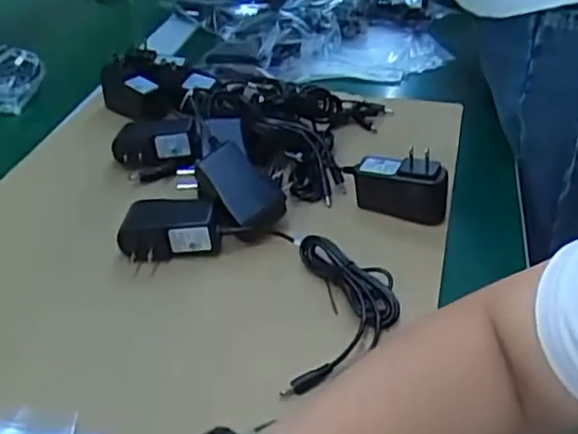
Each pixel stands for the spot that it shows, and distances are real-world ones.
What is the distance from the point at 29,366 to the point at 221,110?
300 millimetres

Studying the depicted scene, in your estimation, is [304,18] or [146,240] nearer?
[146,240]

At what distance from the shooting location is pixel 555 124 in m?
0.574

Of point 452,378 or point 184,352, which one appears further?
point 184,352

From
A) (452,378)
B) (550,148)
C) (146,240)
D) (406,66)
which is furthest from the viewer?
(406,66)

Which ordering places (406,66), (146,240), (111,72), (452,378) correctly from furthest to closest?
1. (406,66)
2. (111,72)
3. (146,240)
4. (452,378)

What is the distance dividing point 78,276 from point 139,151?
0.120 metres

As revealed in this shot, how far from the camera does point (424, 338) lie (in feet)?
1.119

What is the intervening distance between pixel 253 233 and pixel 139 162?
147 mm

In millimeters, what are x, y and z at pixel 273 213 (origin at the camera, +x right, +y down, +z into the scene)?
(-12, -3, 509)

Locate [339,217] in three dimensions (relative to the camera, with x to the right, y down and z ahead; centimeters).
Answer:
(4.1, 0.0, 54.3)

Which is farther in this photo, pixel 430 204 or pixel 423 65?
pixel 423 65

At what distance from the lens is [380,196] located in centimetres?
54.1

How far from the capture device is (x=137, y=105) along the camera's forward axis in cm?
65.8

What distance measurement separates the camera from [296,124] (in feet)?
1.918

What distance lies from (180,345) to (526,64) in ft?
1.312

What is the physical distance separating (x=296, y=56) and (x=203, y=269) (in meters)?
0.328

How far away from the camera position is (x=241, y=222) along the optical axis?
508 millimetres

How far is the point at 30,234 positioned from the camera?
0.554 metres

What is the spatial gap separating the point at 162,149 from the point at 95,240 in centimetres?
10.3

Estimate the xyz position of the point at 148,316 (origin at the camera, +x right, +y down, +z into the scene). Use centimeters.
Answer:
(-12.7, 8.9, 60.9)

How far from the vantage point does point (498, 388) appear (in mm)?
332

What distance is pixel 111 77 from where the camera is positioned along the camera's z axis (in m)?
0.678
